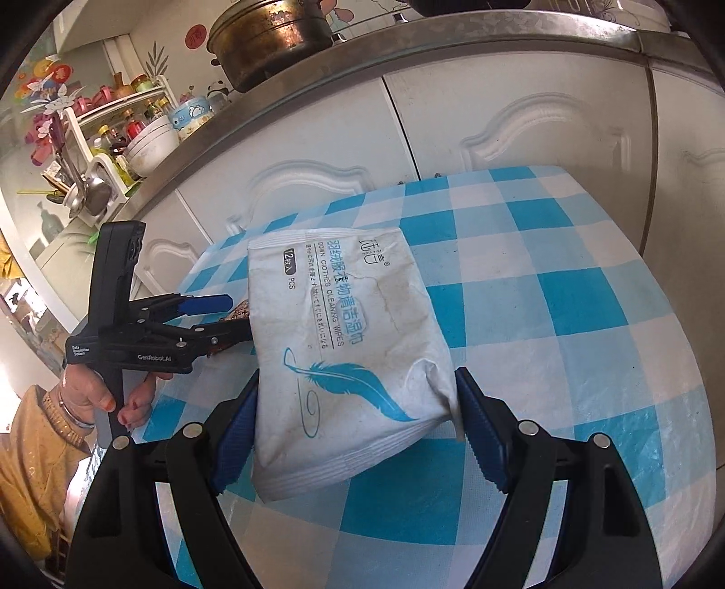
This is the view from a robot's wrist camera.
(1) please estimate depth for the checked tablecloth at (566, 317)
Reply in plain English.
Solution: The checked tablecloth at (566, 317) sits about 141 millimeters away.
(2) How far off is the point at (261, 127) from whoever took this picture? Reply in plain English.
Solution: It's about 323 millimeters away.
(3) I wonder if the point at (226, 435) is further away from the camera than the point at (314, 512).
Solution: Nope.
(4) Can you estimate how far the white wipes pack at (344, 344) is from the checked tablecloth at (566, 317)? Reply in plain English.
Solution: 138 millimeters or so.
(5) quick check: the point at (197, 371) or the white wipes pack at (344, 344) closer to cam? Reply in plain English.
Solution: The nearer one is the white wipes pack at (344, 344).
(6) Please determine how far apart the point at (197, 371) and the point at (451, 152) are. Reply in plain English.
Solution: 392 millimeters or so.
